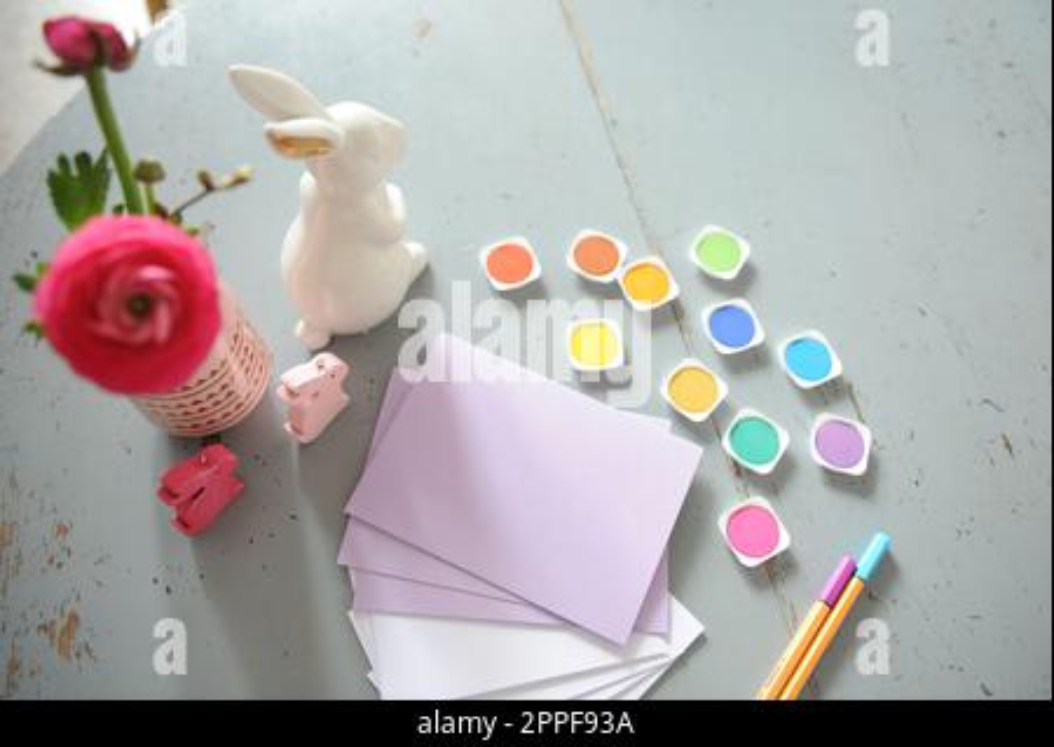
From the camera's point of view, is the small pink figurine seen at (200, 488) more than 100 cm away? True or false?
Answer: False.
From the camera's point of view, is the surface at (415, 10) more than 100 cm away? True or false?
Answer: False.
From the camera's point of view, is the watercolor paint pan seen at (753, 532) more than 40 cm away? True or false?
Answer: True.
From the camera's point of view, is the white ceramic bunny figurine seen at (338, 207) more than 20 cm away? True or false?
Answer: True.
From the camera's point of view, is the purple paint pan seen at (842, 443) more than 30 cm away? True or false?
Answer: True.
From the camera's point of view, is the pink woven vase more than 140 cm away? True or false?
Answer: False.
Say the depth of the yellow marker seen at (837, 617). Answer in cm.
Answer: 60.6
